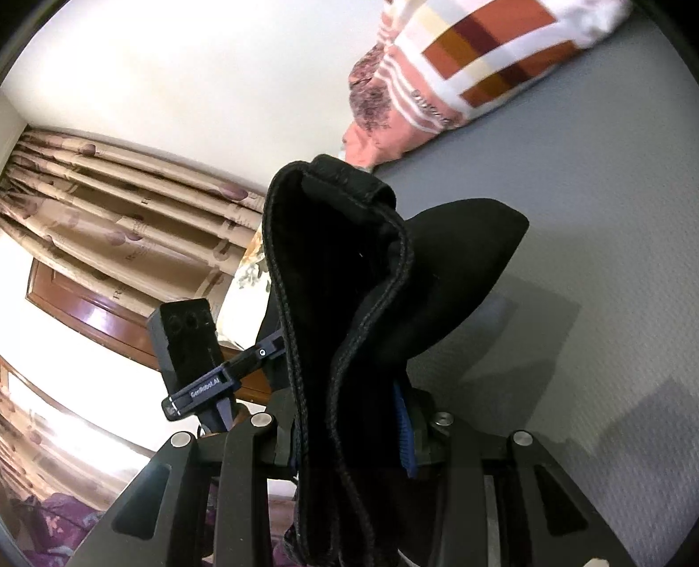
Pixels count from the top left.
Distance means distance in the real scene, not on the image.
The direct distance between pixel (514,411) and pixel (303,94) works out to 74cm.
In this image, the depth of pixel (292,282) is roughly 8cm.
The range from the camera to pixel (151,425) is 102cm.
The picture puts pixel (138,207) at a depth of 97cm.
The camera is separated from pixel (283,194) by 8cm.
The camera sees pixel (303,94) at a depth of 56cm.
